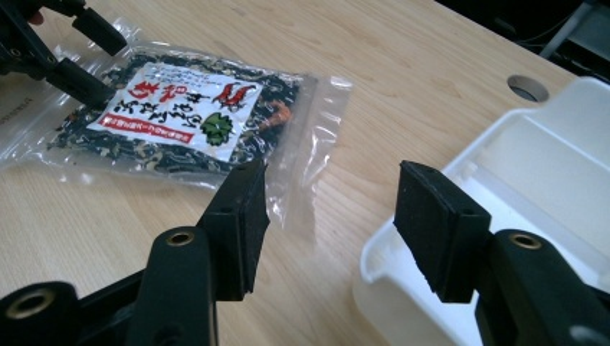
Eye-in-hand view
Straight-line distance, the bag @ [187, 114] to the white plastic tray @ [547, 144], in cm? Just the number.
28.8

quick check: the spot at [120, 270] or the bag @ [187, 114] closer to cam?
spot at [120, 270]

I need to know: is the spot at [458, 176] nearer the camera than the spot at [415, 283] is?
no

I need the depth offset of the white plastic tray @ [547, 144] relative to the spot at [230, 202], please. Answer in cm. Just the number.
16.4

Is the spot at [252, 297] more distant from the camera than 41 centimetres?
no

Tell me the distance between the camera and the spot at [586, 188]. Answer in cm. Just the number.
23.5

What distance is the spot at [256, 136] from the camera at, in cm? Just the number.
26.6

